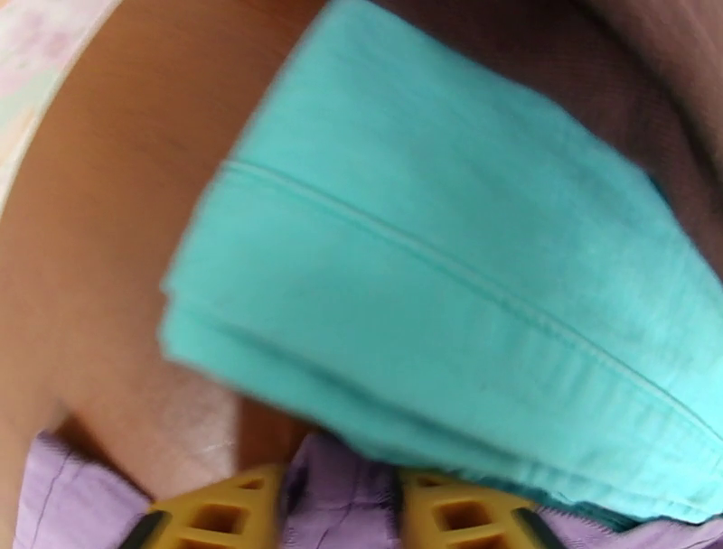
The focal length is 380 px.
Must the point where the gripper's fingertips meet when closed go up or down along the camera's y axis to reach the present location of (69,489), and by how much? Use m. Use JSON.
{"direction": "down", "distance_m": 0.029}

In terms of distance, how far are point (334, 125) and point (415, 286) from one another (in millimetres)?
31

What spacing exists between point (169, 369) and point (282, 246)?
5.1 centimetres

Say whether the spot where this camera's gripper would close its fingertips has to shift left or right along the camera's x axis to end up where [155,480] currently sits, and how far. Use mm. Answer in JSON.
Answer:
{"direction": "left", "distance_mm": 60}

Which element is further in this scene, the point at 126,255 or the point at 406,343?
the point at 126,255

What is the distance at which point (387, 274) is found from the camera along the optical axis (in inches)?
2.41

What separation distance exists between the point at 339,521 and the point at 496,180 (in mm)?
85

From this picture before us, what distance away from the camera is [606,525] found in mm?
69

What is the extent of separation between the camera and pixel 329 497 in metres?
0.08

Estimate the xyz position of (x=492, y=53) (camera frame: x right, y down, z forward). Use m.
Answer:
(0.027, -0.042, 0.055)

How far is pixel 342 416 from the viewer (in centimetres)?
6.4

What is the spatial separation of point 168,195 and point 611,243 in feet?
0.32

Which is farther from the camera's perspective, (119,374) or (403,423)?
(119,374)

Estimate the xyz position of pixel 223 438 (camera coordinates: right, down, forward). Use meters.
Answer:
(-0.032, 0.040, 0.090)

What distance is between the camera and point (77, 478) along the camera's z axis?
0.308ft

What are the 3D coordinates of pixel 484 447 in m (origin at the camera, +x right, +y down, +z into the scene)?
(0.026, 0.031, 0.064)

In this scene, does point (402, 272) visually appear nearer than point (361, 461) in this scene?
Yes

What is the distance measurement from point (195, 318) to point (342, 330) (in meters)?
0.03

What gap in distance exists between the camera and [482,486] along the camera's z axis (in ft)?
0.24

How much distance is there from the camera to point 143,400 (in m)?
0.09

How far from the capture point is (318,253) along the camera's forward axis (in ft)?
0.20

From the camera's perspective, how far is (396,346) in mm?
60

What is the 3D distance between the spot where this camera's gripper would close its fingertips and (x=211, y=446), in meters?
0.04

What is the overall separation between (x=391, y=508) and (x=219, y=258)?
0.229 ft

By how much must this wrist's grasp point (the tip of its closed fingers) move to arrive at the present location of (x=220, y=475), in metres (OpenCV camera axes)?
(-0.037, 0.005, 0.002)
